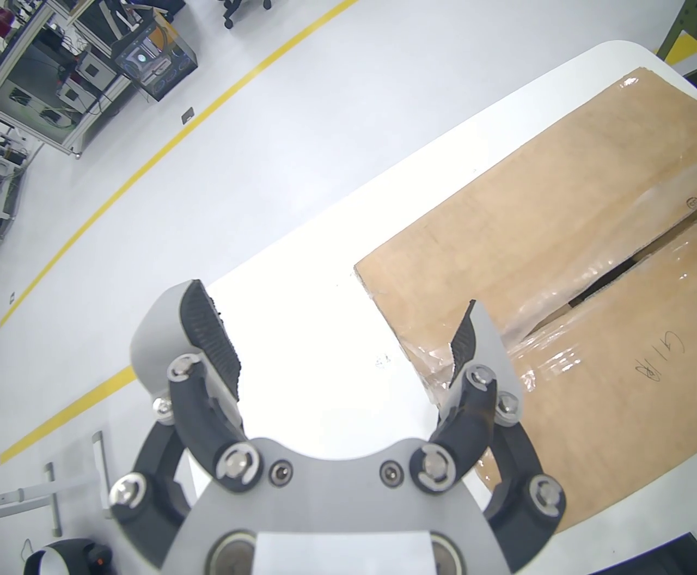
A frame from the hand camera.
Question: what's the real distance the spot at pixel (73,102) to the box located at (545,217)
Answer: Roughly 3.568 meters.

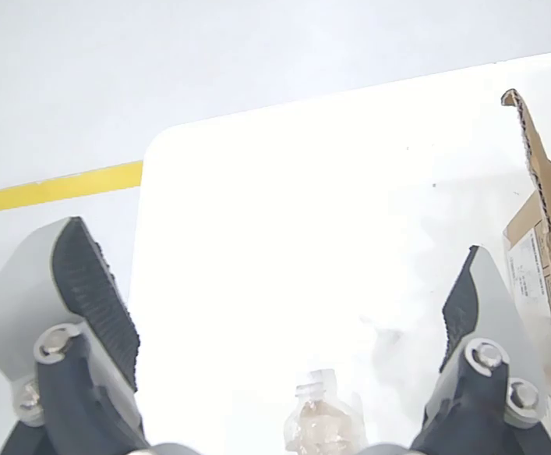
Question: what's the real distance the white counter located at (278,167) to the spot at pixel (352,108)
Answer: Roughly 0.118 meters.

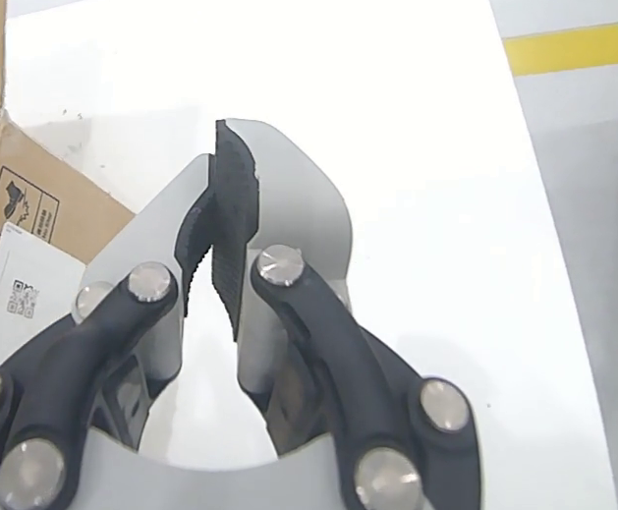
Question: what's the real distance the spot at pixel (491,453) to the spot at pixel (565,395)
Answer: Roughly 0.050 meters.

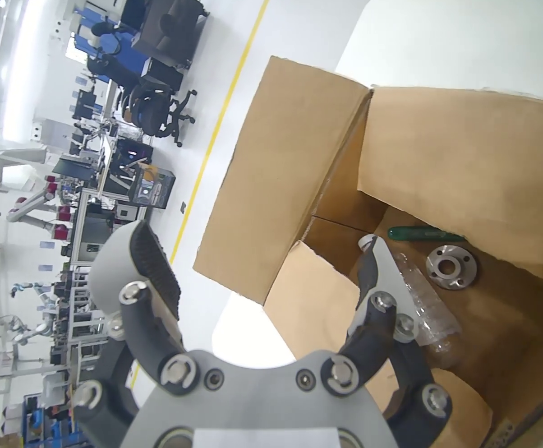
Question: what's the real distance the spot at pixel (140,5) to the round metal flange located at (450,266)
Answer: Roughly 3.916 meters.

